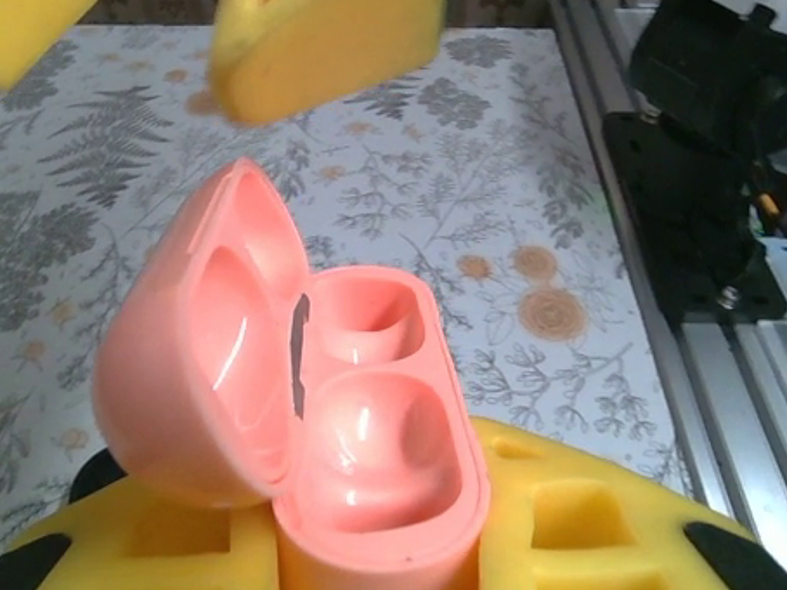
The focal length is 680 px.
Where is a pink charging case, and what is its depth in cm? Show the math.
Pixel: (243, 368)
Opposite edges: (151, 262), (476, 562)
Apparent size = sqrt((476 - 151)^2 + (562 - 262)^2) = 442 px
Physical size: about 4.2 cm
Depth = focal length * physical size / apparent size = 680 * 4.2 / 442 = 6.5 cm
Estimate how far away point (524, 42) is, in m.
0.632
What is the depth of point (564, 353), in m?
0.379
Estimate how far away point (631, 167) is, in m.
0.478
